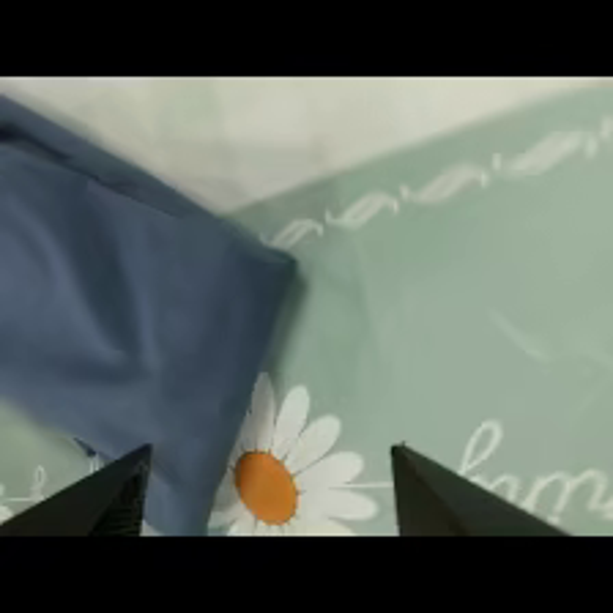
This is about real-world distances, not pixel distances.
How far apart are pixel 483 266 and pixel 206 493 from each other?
0.189 metres

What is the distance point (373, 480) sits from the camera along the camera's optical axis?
28.7 centimetres

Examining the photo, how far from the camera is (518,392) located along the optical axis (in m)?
0.242

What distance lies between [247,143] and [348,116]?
53 mm

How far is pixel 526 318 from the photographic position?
23.7 centimetres

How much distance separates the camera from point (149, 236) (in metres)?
0.315

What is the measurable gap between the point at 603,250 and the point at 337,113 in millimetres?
119

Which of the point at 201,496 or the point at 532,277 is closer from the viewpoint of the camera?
the point at 532,277

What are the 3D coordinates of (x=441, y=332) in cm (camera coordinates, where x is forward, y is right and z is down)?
(25.6, 7.2, -0.3)

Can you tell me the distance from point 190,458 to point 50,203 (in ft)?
0.503

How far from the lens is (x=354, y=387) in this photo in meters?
0.285

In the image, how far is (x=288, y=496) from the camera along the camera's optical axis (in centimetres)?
32.0

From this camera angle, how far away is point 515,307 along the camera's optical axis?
0.238 m

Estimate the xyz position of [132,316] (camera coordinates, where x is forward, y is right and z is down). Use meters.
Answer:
(0.328, -0.070, -0.013)

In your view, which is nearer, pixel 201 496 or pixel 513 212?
pixel 513 212

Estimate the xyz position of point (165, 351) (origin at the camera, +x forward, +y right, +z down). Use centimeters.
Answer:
(31.9, -5.1, 0.6)

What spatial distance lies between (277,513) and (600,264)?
193 millimetres

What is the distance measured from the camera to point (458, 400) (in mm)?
257

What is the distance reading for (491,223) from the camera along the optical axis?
0.239 m

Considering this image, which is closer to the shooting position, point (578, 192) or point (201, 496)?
point (578, 192)

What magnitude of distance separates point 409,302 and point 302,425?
0.274ft
